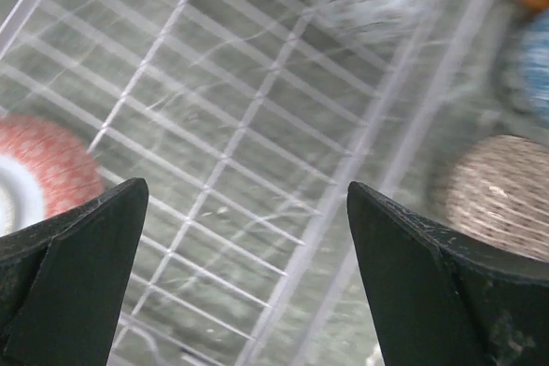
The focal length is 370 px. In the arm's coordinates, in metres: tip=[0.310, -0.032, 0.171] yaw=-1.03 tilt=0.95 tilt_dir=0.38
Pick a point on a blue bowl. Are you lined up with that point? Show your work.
Blue bowl: pixel (535, 39)
Going straight down, the gripper lands at: (212, 178)
Error right in the image ≈ 0.273 m
Error up in the image ≈ 0.120 m
Image right, in the arm's axes = (cos(yaw), sin(yaw)) = (cos(-1.03), sin(-1.03)) = (0.515, -0.857)
Image up, in the arm's axes = (-sin(yaw), cos(yaw)) = (0.857, 0.515)
Move = error right * image right + error up * image up = 0.273 * (0.515, -0.857) + 0.120 * (0.857, 0.515) = (0.243, -0.172) m
New position = tip + move = (0.310, -0.032) + (0.243, -0.172) = (0.553, -0.204) m
Length of the move = sqrt(0.243^2 + (-0.172)^2) = 0.298 m
Lined up (within 0.02 m)? 0.298 >= 0.02, so no
